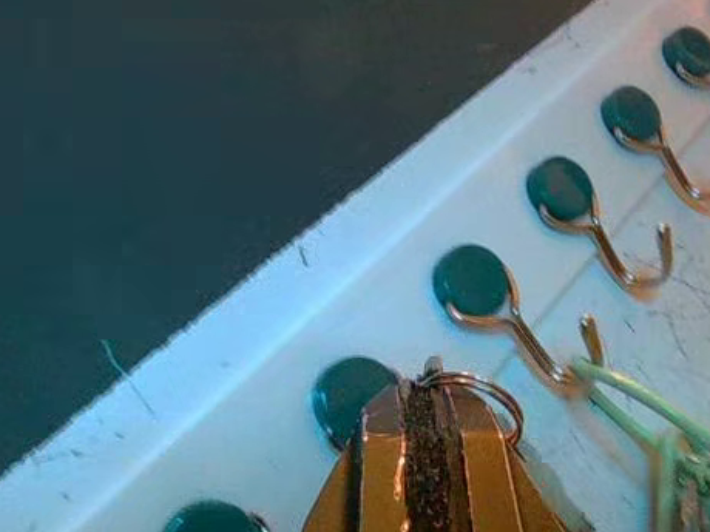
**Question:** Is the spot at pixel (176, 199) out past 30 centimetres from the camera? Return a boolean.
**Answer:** False

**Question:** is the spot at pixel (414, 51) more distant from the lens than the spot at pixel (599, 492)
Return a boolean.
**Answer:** True

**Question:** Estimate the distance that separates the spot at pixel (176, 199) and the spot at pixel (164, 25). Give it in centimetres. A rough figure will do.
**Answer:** 5

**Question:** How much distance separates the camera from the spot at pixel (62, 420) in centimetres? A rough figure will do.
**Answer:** 12

